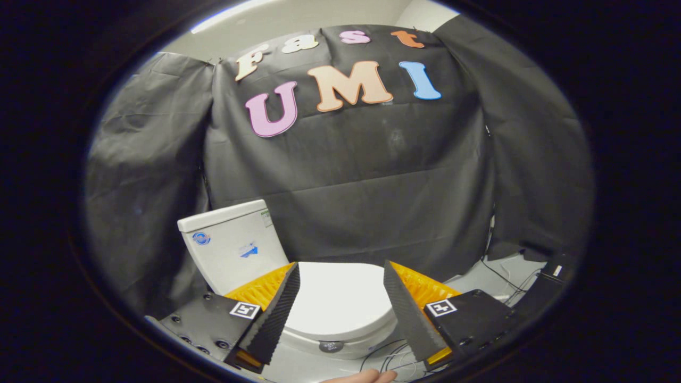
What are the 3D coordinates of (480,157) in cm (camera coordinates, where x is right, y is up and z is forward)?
(69.2, 24.1, 65.9)

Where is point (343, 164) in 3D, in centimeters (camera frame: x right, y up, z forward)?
(-0.3, 16.4, 71.0)

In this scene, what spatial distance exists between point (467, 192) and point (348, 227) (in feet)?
1.990

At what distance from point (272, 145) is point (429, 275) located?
106.5cm

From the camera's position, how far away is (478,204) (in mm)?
696

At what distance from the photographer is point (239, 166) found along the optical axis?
73.0 centimetres

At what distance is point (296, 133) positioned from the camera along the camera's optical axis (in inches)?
27.14

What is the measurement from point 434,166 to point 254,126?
2.842 feet

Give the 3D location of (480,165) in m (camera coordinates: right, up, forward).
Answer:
(0.687, 0.194, 0.664)

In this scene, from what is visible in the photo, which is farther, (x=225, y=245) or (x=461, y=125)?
(x=461, y=125)

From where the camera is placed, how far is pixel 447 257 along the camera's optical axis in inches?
28.76

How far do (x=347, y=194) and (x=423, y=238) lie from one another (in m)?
0.424

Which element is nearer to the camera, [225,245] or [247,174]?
[225,245]

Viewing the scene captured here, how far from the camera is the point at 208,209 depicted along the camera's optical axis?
683 millimetres

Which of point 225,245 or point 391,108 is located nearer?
point 225,245

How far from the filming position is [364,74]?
1.916 feet

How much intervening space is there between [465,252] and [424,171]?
55.9 centimetres

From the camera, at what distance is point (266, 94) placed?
0.647 metres

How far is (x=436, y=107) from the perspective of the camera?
618 mm

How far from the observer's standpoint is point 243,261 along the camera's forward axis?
17.37 inches

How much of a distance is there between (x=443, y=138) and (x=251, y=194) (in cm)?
94.3
